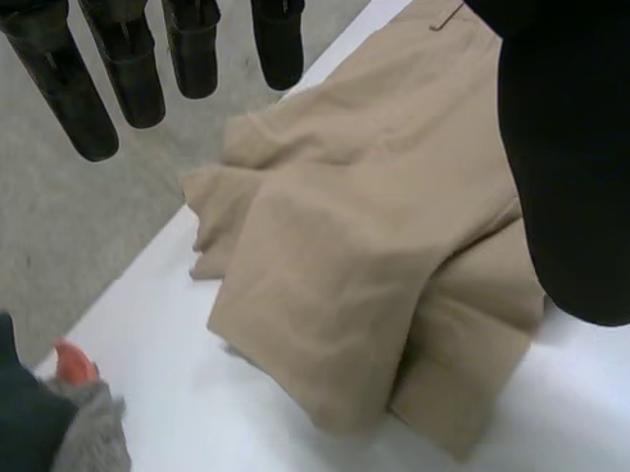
**Question:** What depth does the camera see the point at (205, 358) at (centimeters)? Leave out the unit.
**Answer:** 37.4

**Question:** Which is more close to camera, the point at (417, 402) or the point at (448, 23)?
**Answer:** point at (417, 402)

**Question:** nearer the camera? the point at (352, 452) or the point at (185, 258)
**Answer:** point at (352, 452)

**Question:** What's the 3D distance the point at (185, 258) to the point at (205, 358) (centimeters)? Leave out the unit.
**Answer:** 20.5

**Question:** What's the camera depth reading for the point at (468, 453) (centimeters)? Leave out the unit.
**Answer:** 20.2

**Question:** What depth would a depth sensor at the camera report for the point at (435, 409) (centimeters)? Leave out the unit.
**Answer:** 22.3

